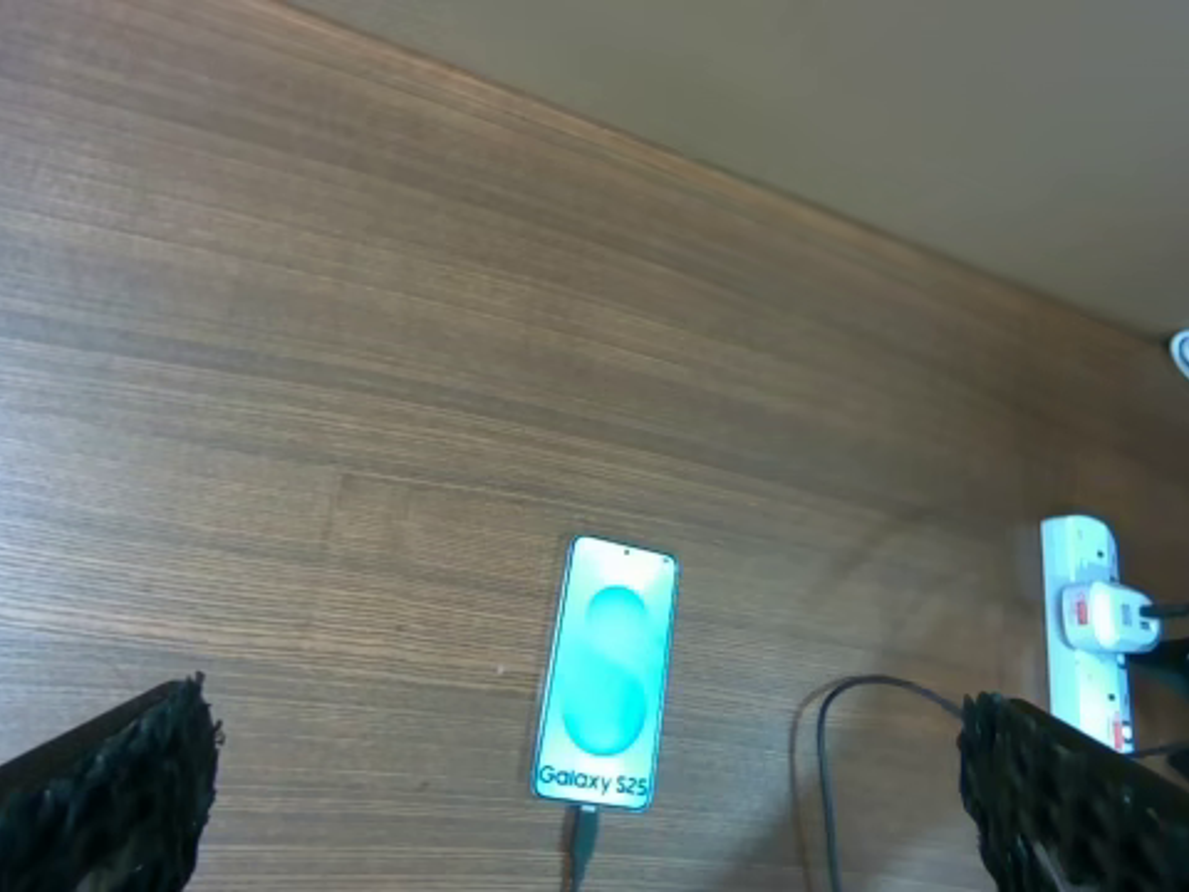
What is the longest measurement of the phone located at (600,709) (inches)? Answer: 5.7 inches.
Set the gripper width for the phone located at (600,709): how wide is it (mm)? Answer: 70 millimetres.
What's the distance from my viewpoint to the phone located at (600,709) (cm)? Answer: 45.2 centimetres.
